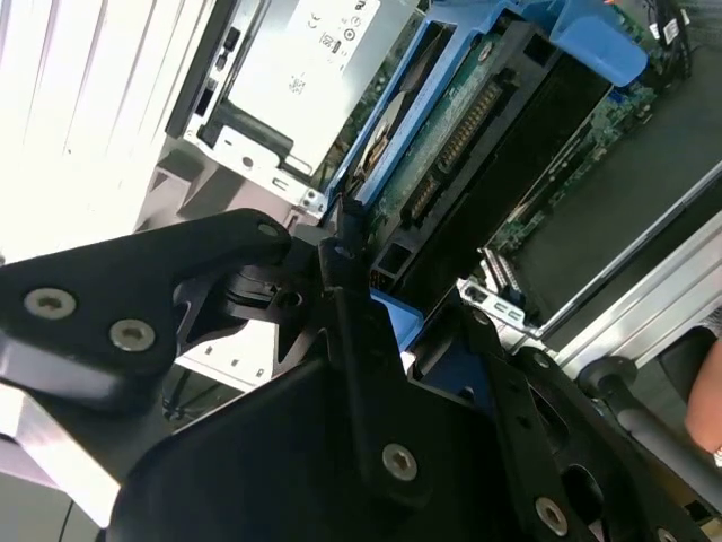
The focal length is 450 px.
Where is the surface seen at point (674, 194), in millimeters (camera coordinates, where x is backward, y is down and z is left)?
(-330, -54, -235)

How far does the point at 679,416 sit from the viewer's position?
2.499 feet

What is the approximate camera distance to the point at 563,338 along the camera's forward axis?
383 millimetres

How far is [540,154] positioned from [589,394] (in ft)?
2.116

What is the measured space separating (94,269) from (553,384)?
4.24 inches

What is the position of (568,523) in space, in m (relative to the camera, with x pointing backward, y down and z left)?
(-0.070, 0.041, -0.033)

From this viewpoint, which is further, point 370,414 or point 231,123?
point 231,123

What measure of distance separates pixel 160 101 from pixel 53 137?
0.130 meters

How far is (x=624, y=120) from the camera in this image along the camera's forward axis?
1.431ft

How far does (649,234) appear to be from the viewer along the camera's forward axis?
13.19 inches

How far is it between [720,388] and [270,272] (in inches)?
30.91

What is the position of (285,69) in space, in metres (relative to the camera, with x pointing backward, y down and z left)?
(-0.289, -0.129, 0.048)

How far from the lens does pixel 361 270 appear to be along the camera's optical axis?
117 millimetres

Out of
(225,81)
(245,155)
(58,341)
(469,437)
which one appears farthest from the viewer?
(245,155)

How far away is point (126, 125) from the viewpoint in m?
0.466

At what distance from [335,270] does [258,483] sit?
0.062 meters

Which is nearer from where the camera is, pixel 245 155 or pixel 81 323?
pixel 81 323

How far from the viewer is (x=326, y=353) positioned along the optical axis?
0.090 meters

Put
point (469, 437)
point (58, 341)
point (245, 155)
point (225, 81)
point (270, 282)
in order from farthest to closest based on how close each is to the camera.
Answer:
point (245, 155) → point (225, 81) → point (270, 282) → point (469, 437) → point (58, 341)

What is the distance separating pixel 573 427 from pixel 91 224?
56.9 cm

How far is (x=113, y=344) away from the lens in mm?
67

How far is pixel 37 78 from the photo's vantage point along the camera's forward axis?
1.449ft
